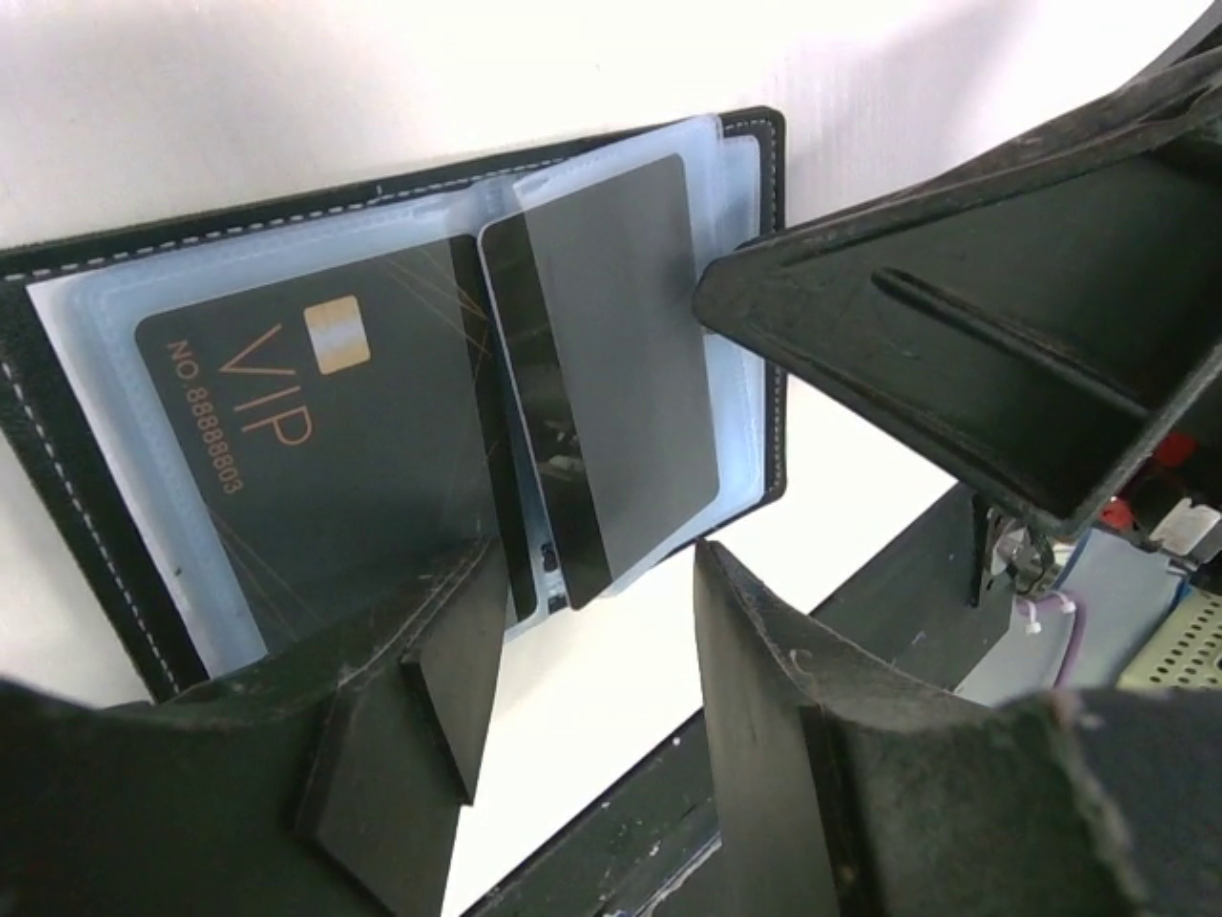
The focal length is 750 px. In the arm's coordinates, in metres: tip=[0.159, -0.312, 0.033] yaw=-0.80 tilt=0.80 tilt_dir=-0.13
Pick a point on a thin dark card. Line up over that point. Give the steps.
Thin dark card: at (592, 272)
Spot straight below the gripper: (558, 521)
Error right in the image: about 0.013 m
Error up in the image: about 0.050 m
Image right, in the arm's axes = (cos(yaw), sin(yaw)) = (cos(-0.80), sin(-0.80)) = (0.697, -0.717)
Image up, in the arm's axes = (-sin(yaw), cos(yaw)) = (0.717, 0.697)
Move = error right * image right + error up * image up = 0.013 * (0.697, -0.717) + 0.050 * (0.717, 0.697) = (0.045, 0.026) m
Target = tip + move = (0.159, -0.312) + (0.045, 0.026) = (0.204, -0.286) m
Length of the move = sqrt(0.045^2 + 0.026^2) = 0.052 m
Already lined up (within 0.02 m)? 0.052 >= 0.02, so no
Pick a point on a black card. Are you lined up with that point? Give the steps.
Black card: at (333, 400)
Spot straight below the gripper: (558, 521)
Error right in the image: about -0.042 m
Error up in the image: about 0.036 m
Image right, in the arm's axes = (cos(yaw), sin(yaw)) = (cos(-0.80), sin(-0.80)) = (0.697, -0.717)
Image up, in the arm's axes = (-sin(yaw), cos(yaw)) = (0.717, 0.697)
Move = error right * image right + error up * image up = -0.042 * (0.697, -0.717) + 0.036 * (0.717, 0.697) = (-0.003, 0.055) m
Target = tip + move = (0.159, -0.312) + (-0.003, 0.055) = (0.156, -0.257) m
Length of the move = sqrt((-0.003)^2 + 0.055^2) = 0.055 m
Lined up (within 0.02 m)? 0.055 >= 0.02, so no
